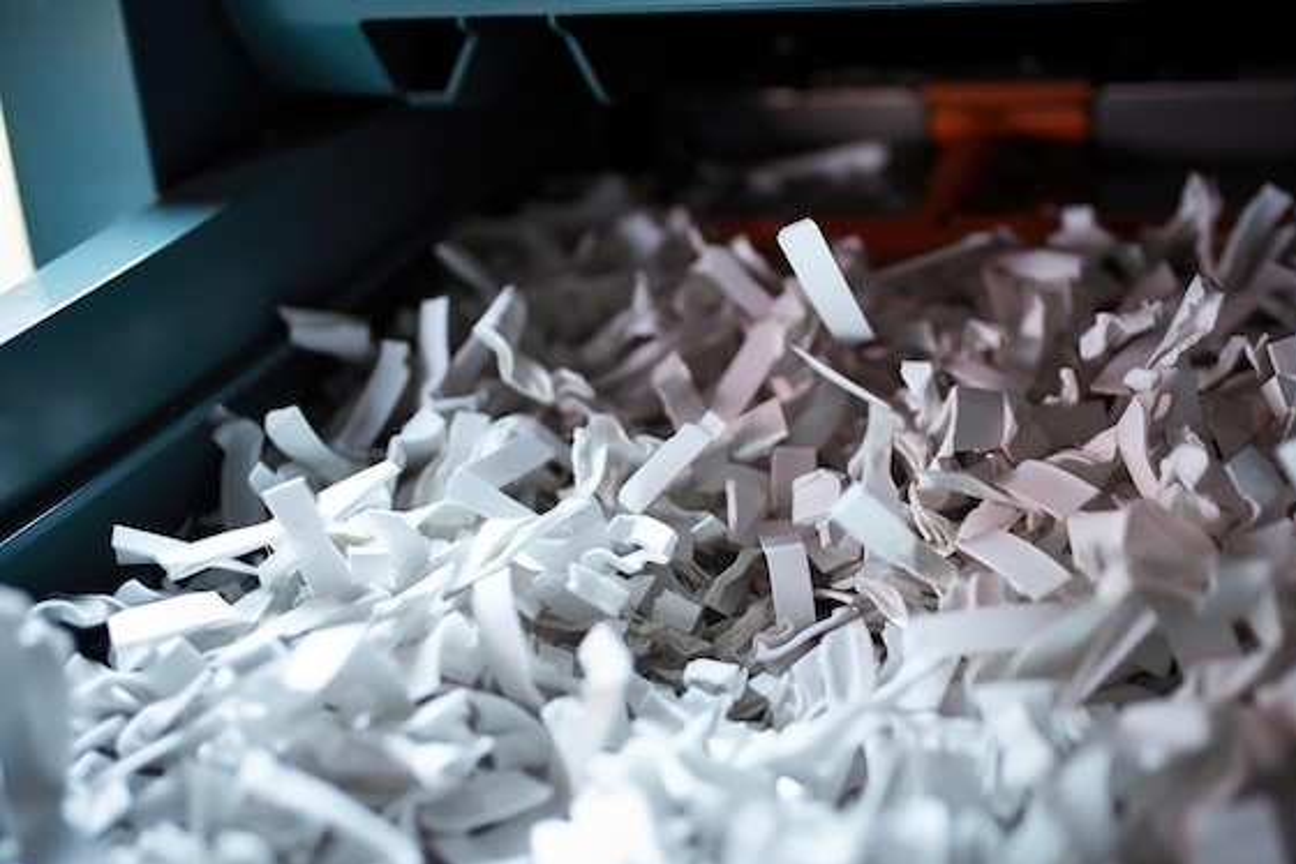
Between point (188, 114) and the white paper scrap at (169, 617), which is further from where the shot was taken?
point (188, 114)
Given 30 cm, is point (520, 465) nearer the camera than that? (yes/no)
No.
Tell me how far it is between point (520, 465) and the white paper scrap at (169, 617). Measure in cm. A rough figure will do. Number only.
11
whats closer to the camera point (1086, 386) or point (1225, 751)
point (1225, 751)
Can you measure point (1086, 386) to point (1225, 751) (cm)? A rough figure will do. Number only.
19
